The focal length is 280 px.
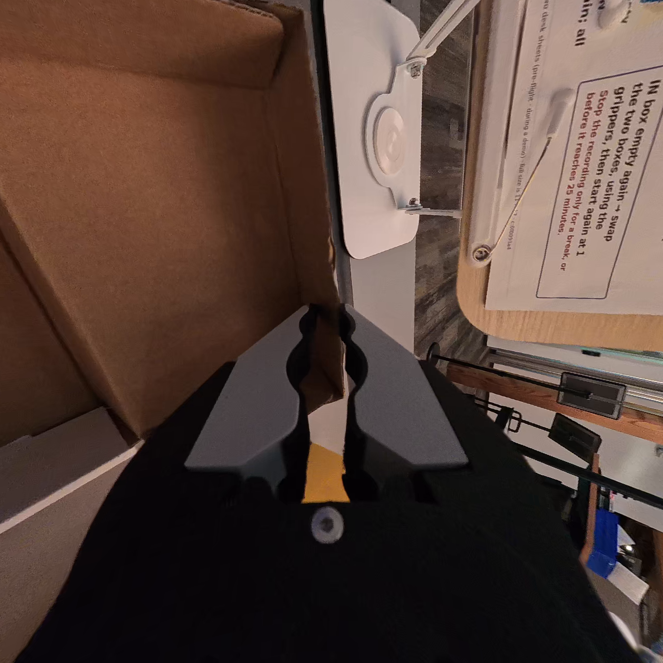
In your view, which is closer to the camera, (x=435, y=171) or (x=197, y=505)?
(x=197, y=505)

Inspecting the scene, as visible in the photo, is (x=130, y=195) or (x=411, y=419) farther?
(x=130, y=195)

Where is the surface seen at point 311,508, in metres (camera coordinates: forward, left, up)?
(0.053, 0.004, -0.033)

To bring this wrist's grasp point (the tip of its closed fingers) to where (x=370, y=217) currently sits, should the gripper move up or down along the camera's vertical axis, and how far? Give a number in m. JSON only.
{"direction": "up", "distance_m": 0.116}

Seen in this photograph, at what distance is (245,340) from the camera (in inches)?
6.05

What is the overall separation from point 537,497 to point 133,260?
0.492ft

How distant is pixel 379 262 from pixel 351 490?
0.261 meters

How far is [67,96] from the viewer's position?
3.52 inches

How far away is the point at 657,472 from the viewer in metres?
3.581

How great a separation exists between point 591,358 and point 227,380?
429.2cm

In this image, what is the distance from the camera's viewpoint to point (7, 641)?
15.5 cm

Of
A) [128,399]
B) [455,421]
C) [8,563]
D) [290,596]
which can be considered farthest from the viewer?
[8,563]

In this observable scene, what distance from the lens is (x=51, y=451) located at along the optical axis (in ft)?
0.432

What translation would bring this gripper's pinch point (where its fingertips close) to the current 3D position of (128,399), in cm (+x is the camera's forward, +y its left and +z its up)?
(-2.7, 9.1, -4.4)

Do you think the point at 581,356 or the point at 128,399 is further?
the point at 581,356

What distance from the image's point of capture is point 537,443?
4129 millimetres

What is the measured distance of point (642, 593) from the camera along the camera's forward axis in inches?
54.83

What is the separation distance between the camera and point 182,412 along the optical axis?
0.077 metres

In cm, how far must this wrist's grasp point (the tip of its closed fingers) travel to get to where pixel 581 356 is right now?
422.1

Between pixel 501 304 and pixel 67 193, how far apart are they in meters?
0.255

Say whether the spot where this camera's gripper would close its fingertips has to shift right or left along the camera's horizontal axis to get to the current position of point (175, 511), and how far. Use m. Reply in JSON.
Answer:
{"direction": "left", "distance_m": 0.029}

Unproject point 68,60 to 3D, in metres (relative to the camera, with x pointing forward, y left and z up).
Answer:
(0.085, 0.080, 0.083)

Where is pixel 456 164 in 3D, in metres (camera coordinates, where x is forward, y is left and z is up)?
(2.125, -0.956, 1.278)

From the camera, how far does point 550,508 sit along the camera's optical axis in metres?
0.056

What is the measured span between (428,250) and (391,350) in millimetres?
2159

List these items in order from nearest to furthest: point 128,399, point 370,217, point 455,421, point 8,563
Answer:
point 455,421 < point 128,399 < point 8,563 < point 370,217

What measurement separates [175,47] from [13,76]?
0.047 metres
